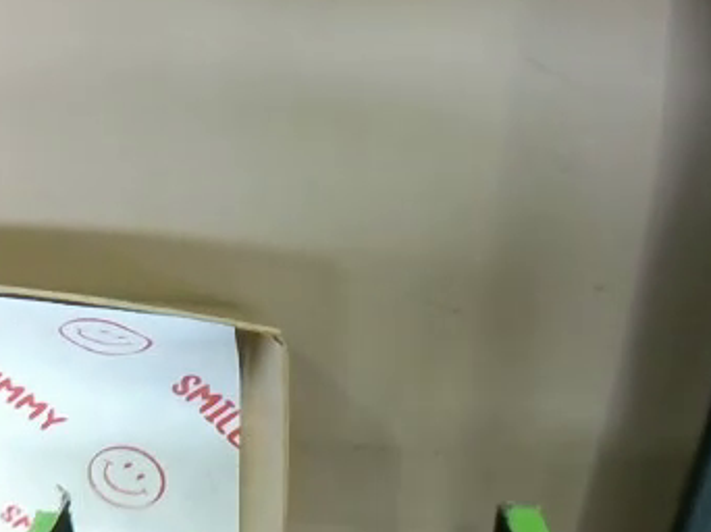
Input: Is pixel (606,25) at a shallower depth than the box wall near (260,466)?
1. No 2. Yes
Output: 2
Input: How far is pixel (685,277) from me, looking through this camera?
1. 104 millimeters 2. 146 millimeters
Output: 2
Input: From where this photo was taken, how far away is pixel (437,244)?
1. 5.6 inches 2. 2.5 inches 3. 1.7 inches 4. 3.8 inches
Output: 1
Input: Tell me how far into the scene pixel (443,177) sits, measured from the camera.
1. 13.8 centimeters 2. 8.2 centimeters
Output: 1
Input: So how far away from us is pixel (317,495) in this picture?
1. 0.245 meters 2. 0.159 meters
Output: 2
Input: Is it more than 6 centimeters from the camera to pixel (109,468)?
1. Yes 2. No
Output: 1
